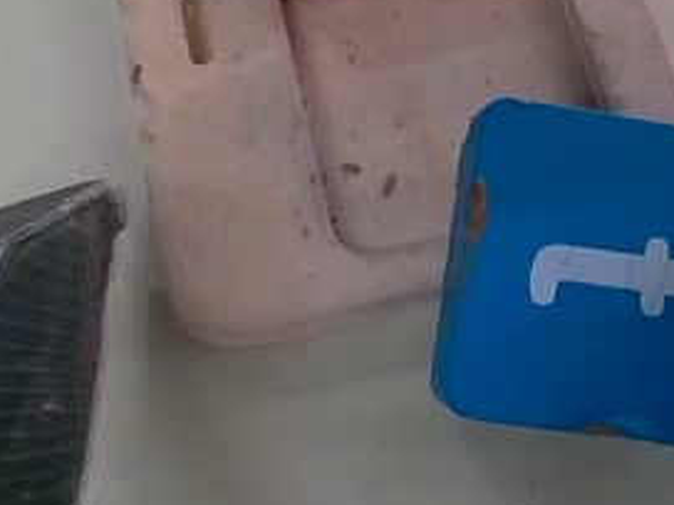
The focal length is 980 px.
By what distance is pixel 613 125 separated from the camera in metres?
0.098

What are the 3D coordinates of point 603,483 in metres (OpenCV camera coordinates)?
(0.027, 0.024, 0.102)

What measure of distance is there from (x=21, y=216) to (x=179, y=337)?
2.7cm

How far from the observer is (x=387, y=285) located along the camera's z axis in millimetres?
103

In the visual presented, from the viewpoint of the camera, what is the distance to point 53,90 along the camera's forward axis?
0.116m

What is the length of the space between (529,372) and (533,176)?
1.9 centimetres

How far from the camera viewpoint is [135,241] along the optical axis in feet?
0.371

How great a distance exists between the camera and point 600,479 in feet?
0.335

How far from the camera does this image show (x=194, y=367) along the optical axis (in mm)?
108

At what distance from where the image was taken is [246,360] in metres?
0.108

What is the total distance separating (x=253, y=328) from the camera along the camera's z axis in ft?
0.327

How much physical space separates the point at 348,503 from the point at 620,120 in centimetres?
4.8

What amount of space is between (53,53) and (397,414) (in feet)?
0.194

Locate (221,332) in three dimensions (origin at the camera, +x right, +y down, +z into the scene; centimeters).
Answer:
(-1.1, 0.8, 10.0)

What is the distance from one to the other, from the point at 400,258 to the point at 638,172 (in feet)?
0.085

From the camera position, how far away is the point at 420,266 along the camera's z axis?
4.11 inches

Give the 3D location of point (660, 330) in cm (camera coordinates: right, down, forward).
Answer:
(3.1, 0.7, 9.3)

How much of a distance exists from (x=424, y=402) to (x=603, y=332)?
22mm
